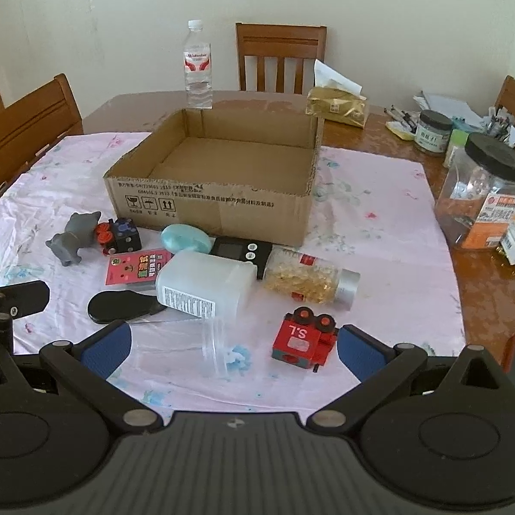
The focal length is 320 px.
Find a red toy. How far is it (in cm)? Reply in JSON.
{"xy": [304, 337], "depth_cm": 26.7}
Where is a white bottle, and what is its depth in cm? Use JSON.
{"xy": [205, 285], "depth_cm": 28.8}
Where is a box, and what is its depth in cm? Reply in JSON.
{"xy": [212, 210], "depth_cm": 36.3}
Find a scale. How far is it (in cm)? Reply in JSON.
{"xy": [242, 251], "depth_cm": 37.0}
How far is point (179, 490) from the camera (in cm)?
3.8
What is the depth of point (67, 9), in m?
1.13
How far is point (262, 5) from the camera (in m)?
1.07
